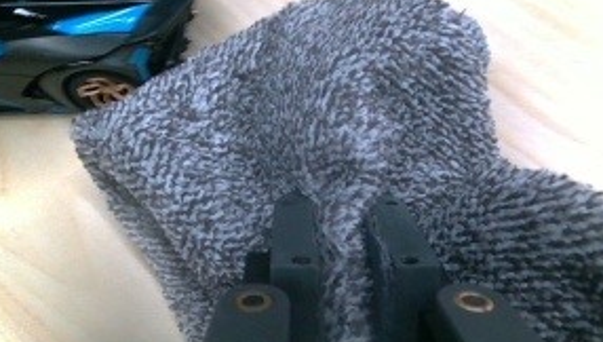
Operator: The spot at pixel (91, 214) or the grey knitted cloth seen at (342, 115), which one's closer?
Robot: The grey knitted cloth seen at (342, 115)
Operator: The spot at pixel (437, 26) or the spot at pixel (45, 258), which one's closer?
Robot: The spot at pixel (437, 26)
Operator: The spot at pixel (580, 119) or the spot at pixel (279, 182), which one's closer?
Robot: The spot at pixel (279, 182)
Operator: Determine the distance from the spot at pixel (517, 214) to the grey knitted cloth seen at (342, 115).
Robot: 38 millimetres
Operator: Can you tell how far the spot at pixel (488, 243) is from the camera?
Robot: 83 millimetres
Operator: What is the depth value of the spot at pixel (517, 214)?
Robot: 82 millimetres
